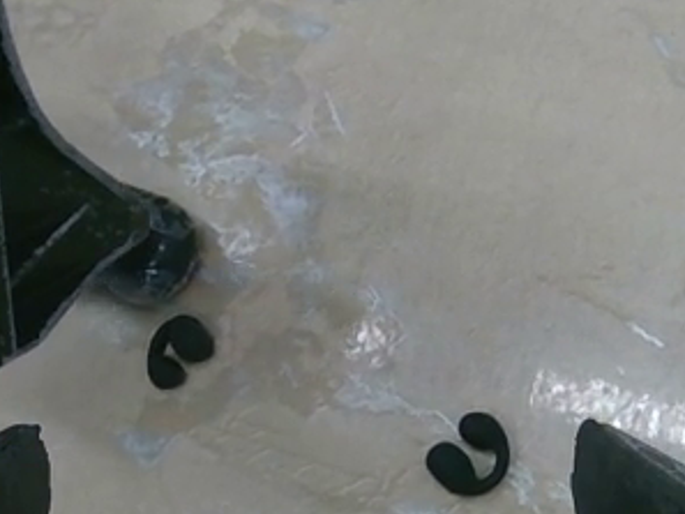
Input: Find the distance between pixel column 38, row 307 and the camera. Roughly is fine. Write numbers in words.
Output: two hundred fifty-two millimetres
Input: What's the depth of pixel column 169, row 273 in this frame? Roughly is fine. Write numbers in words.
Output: three hundred seventeen millimetres
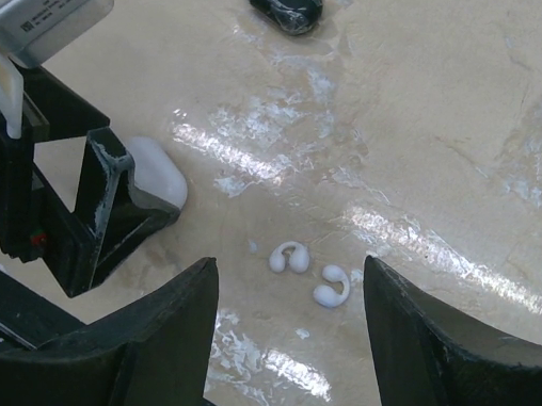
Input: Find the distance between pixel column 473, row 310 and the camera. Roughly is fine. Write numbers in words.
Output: two hundred sixty-five millimetres
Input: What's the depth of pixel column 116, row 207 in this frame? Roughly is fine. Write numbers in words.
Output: two hundred four millimetres
